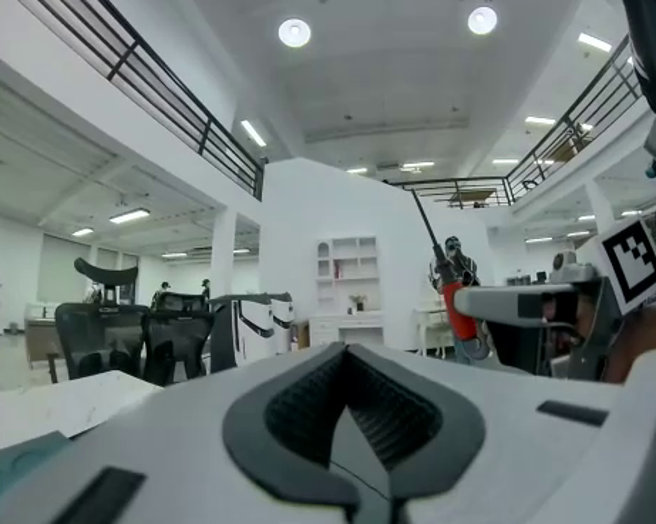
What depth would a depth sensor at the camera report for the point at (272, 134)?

Approximately 4.61 meters

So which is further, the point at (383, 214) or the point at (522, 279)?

The point at (522, 279)

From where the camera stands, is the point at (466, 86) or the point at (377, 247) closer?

The point at (377, 247)

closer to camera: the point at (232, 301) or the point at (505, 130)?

The point at (232, 301)

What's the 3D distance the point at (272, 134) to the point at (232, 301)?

Approximately 4.19 meters

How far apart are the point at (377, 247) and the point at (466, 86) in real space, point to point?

Approximately 5.10 meters

